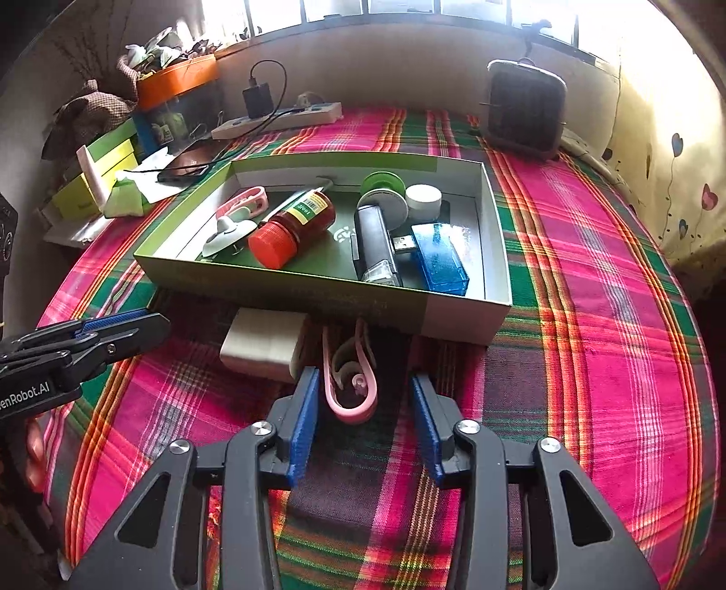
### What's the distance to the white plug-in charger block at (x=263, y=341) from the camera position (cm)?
12.4

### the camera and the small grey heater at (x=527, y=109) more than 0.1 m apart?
yes

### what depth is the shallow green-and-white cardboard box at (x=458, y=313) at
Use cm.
11.9

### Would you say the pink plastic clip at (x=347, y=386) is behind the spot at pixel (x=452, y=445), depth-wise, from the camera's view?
yes

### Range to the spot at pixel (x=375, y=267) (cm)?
13.5

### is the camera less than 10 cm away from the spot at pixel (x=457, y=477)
yes

